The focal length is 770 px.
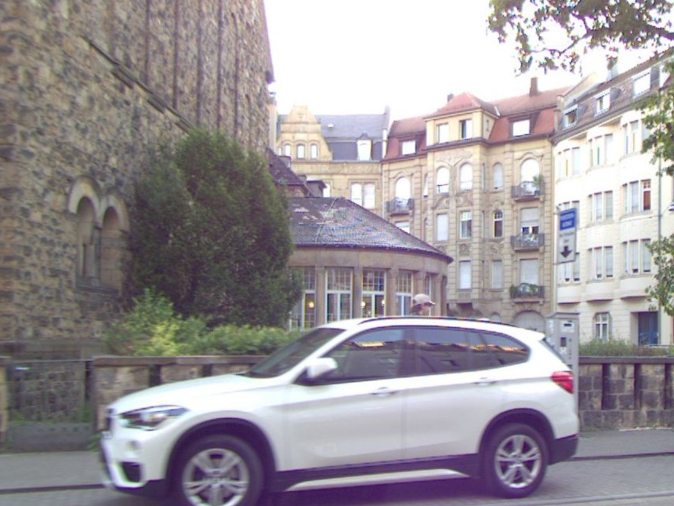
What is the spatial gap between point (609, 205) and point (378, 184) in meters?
22.8

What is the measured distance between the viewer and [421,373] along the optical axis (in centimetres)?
667

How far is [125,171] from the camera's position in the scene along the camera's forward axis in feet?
57.1

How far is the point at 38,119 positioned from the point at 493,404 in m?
10.1

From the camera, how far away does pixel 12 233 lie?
13.0 metres

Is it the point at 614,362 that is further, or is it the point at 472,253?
the point at 472,253

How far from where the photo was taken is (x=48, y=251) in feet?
45.9

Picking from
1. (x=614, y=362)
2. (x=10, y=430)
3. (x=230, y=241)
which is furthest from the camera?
(x=230, y=241)

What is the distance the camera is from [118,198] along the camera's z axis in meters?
16.9

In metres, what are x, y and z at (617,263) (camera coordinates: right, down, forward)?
(17.51, 0.59, 46.58)

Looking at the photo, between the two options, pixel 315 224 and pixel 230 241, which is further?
pixel 315 224

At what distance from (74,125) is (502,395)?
36.0 feet

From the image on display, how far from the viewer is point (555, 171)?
54.4 meters

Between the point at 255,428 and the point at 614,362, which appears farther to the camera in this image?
the point at 614,362

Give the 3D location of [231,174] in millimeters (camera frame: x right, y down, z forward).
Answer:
(-2207, -1584, 17234)

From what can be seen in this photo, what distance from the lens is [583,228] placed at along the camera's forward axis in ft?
165

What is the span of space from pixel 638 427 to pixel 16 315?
989 centimetres

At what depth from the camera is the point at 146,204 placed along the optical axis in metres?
16.7

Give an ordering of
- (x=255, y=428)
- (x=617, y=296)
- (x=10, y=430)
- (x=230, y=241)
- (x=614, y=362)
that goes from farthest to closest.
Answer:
(x=617, y=296) > (x=230, y=241) > (x=614, y=362) > (x=10, y=430) > (x=255, y=428)

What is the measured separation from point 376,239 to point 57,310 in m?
18.5

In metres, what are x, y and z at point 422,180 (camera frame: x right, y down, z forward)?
(7.08, -5.61, 63.54)

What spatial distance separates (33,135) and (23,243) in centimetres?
175

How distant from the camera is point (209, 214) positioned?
16940 mm
